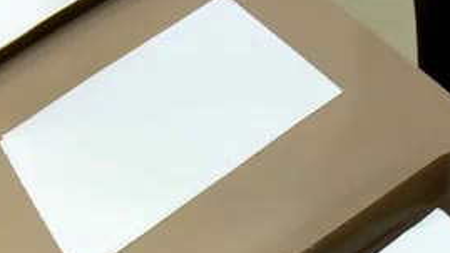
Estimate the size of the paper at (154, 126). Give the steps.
Real size: about 29.9 cm
Endpoints: (37, 210), (279, 39)
Size in the image = sqrt((279 - 37)^2 + (210 - 39)^2) = 296 px
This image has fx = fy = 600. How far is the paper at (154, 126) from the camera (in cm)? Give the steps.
Depth = focal length * real size / size in the image = 600 * 29.9 / 296 = 60.6 cm
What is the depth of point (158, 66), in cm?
62.7
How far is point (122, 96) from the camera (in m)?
0.613
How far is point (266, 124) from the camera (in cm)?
55.6
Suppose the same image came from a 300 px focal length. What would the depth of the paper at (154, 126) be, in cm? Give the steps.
Depth = focal length * real size / size in the image = 300 * 29.9 / 296 = 30.3 cm
